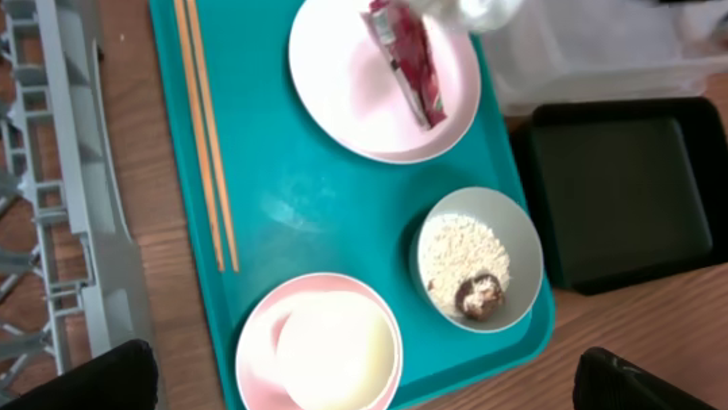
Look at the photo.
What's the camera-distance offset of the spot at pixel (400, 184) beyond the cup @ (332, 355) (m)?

0.069 metres

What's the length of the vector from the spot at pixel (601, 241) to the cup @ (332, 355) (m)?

0.313 metres

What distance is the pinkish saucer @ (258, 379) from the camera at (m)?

0.308 metres

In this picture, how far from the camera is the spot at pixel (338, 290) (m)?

0.331 metres

